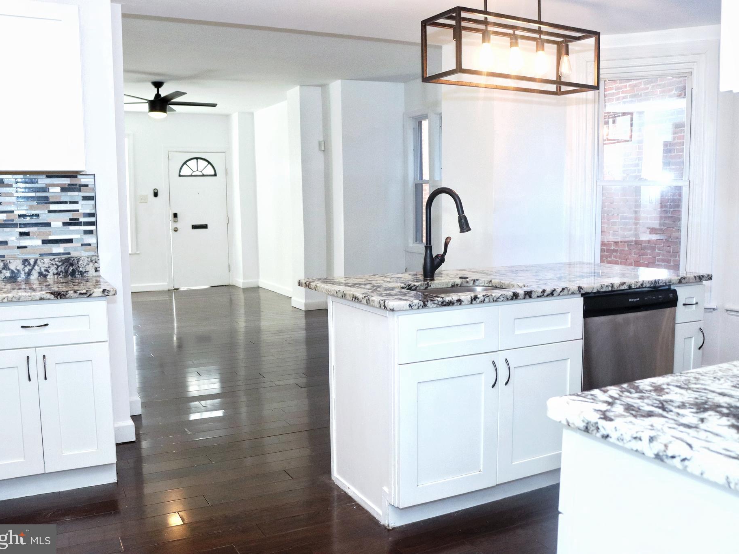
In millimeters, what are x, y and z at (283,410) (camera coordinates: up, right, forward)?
(-810, -522, 3972)

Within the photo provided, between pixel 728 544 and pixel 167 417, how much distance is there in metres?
3.46

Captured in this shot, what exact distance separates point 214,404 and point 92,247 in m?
1.28

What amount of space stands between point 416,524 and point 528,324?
914 mm

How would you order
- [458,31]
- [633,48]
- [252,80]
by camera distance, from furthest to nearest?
1. [252,80]
2. [633,48]
3. [458,31]

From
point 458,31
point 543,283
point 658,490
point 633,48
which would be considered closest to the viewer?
point 658,490

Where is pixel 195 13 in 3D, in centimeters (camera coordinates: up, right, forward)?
(145, -96, 359)

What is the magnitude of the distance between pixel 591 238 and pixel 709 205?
750 millimetres

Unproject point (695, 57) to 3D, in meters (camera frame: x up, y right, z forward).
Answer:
(1.37, 2.04, 4.03)

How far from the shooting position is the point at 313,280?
10.0ft

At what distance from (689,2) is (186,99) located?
6211 millimetres

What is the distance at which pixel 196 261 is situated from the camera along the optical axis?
961 centimetres

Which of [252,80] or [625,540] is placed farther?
[252,80]

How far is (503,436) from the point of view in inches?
104

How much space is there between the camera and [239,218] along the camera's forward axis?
31.2 ft

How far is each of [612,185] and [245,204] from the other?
617 cm

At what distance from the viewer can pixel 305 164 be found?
7281 millimetres

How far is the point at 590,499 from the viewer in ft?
3.69

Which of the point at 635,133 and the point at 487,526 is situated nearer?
the point at 487,526

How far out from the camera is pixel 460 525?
8.35 feet

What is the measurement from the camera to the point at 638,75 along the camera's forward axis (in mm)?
4236

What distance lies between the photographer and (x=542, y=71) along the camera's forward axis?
2814mm

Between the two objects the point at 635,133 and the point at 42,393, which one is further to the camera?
the point at 635,133
